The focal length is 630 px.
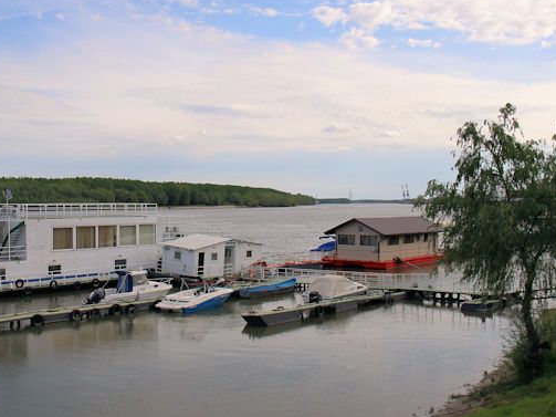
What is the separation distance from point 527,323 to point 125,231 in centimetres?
3293

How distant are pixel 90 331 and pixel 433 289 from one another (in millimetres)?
20749

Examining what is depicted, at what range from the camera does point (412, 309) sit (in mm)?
37409

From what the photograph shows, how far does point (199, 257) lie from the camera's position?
145ft

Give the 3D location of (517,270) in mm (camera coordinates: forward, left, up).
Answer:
(19915, -7435, -1920)

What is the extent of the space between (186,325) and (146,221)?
16300 mm

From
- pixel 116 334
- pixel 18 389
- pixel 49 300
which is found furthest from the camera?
pixel 49 300

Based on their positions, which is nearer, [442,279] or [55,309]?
[55,309]

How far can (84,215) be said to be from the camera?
1752 inches

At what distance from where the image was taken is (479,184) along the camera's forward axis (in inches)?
730

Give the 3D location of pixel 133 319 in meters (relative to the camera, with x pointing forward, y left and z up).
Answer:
(33.57, 7.79, -5.94)

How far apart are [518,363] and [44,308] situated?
1102 inches

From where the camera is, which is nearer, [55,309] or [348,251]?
[55,309]

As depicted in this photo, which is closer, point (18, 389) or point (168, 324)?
point (18, 389)

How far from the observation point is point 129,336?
96.7 feet

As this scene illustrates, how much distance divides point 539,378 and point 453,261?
154 inches

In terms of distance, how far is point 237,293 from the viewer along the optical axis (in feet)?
134

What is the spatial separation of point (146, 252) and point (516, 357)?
106ft

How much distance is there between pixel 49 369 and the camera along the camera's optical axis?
77.3 feet

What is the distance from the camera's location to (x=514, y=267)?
1900 cm

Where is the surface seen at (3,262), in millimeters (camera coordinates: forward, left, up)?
(39044, 17344, -3438)

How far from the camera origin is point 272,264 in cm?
5076

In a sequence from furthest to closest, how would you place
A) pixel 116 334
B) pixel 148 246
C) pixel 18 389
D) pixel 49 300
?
pixel 148 246
pixel 49 300
pixel 116 334
pixel 18 389
